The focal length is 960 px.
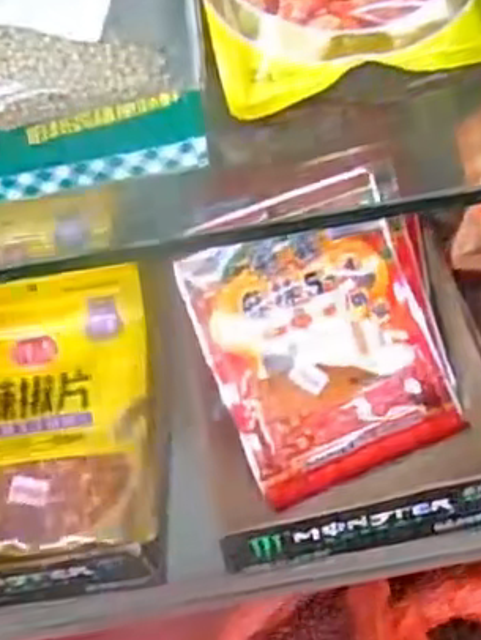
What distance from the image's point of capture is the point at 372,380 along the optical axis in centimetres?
63.0

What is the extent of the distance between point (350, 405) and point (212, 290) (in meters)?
0.12

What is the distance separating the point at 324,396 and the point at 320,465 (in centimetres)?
4.5

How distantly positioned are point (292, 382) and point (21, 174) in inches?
10.73

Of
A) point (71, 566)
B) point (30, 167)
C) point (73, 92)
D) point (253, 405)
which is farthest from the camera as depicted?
point (253, 405)

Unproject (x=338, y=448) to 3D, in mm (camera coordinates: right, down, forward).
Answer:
(64, 84, 620)

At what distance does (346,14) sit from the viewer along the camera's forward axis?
0.44 metres

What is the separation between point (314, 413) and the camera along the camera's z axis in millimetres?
625

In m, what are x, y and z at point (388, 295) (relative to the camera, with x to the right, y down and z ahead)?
(0.100, -0.016, 0.647)

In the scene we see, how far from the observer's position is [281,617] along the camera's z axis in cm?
90.3

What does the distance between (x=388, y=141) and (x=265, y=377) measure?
0.17m

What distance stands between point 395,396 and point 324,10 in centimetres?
27.7

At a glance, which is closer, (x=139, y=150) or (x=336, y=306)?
(x=139, y=150)

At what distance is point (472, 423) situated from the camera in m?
0.62

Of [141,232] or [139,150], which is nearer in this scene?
[139,150]

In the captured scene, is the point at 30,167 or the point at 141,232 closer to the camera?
the point at 30,167

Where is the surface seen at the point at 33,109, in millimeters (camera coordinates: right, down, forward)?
(-91, -93, 440)

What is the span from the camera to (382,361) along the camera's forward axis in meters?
0.64

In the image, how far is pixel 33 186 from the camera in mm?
410

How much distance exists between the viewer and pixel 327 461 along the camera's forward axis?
2.028 feet

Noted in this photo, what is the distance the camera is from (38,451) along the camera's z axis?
608 millimetres

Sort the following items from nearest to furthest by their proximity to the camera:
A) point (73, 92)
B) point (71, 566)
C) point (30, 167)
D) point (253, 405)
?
point (30, 167) < point (73, 92) < point (71, 566) < point (253, 405)

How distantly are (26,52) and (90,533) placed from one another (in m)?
0.29
